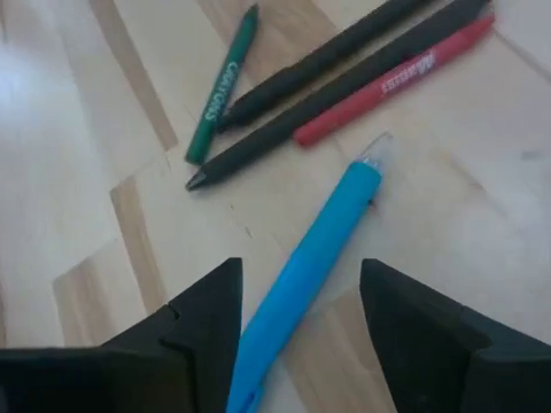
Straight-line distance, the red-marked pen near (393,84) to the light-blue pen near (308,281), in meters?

Straight line: 0.085 m.

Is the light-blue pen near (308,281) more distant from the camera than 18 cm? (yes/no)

no

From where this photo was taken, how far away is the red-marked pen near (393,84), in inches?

5.9 in from the camera.

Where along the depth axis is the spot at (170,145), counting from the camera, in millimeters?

The spot at (170,145) sits about 181 mm away.

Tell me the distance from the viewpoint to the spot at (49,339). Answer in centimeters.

16.6 cm from the camera.

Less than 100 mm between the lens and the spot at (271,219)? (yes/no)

no

